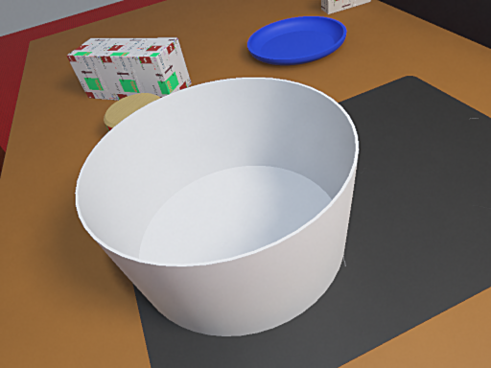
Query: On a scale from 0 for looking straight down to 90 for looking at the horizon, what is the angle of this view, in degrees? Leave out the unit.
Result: 48
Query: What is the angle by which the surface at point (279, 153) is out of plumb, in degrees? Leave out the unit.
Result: 5
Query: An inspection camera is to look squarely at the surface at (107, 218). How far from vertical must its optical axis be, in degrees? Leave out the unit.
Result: 86
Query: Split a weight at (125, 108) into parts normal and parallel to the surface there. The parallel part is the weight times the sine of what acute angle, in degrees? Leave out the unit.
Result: 0
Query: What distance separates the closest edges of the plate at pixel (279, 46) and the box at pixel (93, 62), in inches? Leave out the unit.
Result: 4.3
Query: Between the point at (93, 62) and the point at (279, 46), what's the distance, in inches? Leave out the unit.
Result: 12.1
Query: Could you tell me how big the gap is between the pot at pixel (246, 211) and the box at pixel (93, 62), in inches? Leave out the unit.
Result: 7.3
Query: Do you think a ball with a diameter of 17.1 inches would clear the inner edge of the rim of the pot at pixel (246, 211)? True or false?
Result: False.
